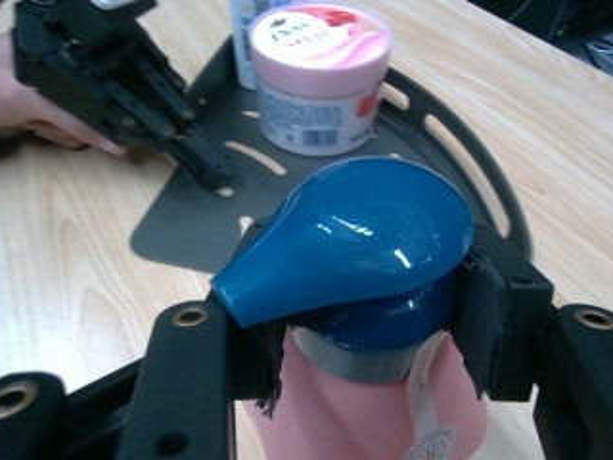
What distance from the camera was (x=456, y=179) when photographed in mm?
285

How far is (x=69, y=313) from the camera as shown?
225mm

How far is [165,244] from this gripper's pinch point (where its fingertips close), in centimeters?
17.1

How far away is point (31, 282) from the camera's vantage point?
0.24m

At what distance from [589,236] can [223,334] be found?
27.3 cm

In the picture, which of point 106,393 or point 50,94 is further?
point 50,94

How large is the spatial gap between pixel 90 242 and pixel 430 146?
0.24 meters

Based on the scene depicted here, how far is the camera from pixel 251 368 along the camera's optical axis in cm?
7.9

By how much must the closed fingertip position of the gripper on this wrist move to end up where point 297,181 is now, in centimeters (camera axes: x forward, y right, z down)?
(17.5, -1.9, -4.0)

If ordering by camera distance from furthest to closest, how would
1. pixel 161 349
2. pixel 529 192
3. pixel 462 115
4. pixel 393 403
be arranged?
pixel 462 115
pixel 529 192
pixel 393 403
pixel 161 349

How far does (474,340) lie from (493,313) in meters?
0.01

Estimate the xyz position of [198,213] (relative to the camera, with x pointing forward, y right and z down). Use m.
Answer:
(0.268, -0.068, -0.010)

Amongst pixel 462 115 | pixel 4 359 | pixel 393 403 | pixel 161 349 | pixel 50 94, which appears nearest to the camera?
pixel 161 349

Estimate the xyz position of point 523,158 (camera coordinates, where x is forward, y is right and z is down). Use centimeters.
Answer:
(30.6, 16.4, -5.4)

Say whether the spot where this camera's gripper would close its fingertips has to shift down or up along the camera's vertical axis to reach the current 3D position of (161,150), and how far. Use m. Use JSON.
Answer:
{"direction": "up", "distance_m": 0.055}

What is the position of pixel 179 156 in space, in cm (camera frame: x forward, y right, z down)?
(25.9, -7.8, -4.5)

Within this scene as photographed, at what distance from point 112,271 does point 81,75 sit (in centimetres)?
10.7

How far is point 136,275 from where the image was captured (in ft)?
0.79

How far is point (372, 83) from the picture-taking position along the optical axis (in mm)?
269

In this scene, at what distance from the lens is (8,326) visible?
0.727ft

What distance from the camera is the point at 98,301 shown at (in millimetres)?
229

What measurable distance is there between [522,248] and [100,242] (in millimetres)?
242

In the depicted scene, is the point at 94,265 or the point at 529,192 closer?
the point at 94,265

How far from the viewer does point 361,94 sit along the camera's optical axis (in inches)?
10.55

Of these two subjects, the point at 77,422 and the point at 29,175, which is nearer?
the point at 77,422

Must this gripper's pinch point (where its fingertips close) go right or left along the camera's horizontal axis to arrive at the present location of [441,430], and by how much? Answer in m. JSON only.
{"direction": "right", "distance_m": 0.022}

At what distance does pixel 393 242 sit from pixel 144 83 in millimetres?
232
